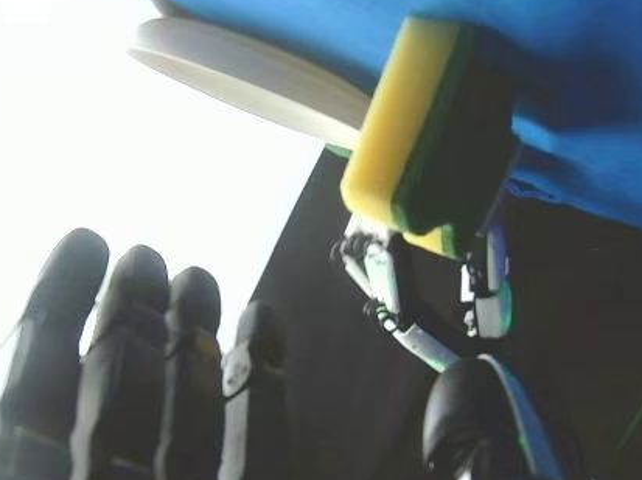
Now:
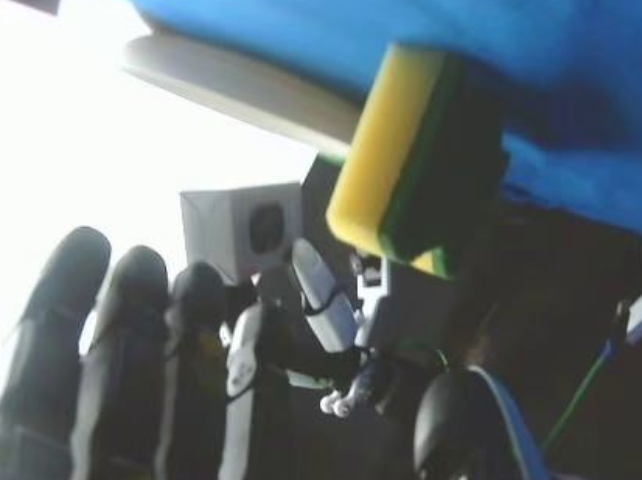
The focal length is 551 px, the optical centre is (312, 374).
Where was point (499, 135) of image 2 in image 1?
[509, 115]
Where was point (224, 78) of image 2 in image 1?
[237, 59]
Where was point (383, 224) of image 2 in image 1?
[396, 194]
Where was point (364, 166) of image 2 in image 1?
[379, 136]
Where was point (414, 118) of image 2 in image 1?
[428, 90]
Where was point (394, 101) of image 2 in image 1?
[408, 73]
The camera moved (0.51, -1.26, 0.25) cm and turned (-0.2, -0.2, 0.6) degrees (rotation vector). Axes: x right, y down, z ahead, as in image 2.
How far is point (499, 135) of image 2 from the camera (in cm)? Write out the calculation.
In image 1: (509, 115)
Lens distortion: too large to triangulate
Depth ~ 22.7 cm
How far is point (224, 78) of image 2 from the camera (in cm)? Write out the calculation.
In image 1: (237, 59)
Lens distortion: too large to triangulate
Depth ~ 27.2 cm
